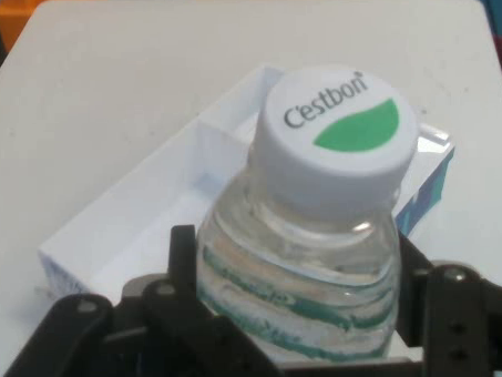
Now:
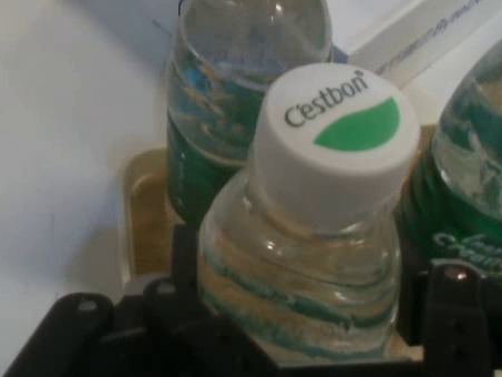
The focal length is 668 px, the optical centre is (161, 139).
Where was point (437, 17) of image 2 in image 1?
hidden
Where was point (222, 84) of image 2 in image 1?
out of view
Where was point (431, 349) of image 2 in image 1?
on the gripper
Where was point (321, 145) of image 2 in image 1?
moved
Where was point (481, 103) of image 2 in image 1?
out of view
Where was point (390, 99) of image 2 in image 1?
moved
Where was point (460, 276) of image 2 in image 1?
on the gripper
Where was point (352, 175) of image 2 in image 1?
moved
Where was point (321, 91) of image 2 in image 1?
moved
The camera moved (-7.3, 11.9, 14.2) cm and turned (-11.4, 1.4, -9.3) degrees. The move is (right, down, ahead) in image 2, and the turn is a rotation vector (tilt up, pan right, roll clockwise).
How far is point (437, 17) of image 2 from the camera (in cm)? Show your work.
Match in image 1: hidden, so can't triangulate
Estimated depth ≈ 35.7 cm
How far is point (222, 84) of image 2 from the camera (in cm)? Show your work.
Match in image 1: out of view, so can't triangulate
Estimated depth ≈ 21.7 cm
